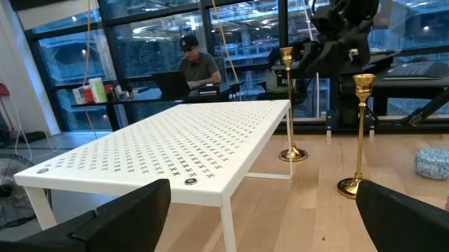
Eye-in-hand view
camera depth of the gold candle stick holder at pixel <346, 187> (mm)	446
the gold candle stick holder at pixel <346, 187> side relative to gripper (left/right)	right
